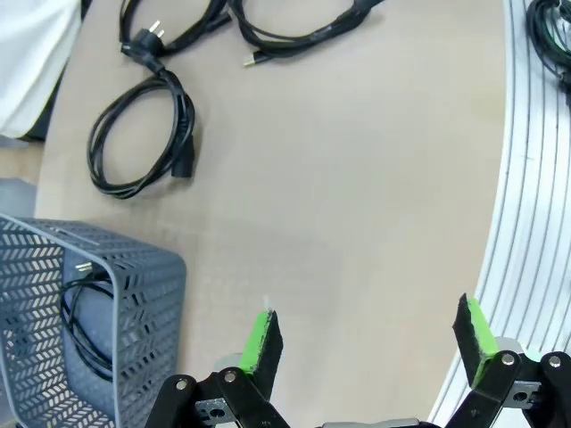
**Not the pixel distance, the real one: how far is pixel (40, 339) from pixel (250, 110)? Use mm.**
approximately 420 mm

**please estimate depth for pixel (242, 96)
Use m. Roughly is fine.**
approximately 0.33 m

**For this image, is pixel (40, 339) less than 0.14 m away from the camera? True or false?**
false

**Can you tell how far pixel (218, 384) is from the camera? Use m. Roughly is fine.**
approximately 0.09 m

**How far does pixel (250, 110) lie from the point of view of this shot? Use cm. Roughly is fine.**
approximately 32 cm

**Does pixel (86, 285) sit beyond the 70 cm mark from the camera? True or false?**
false

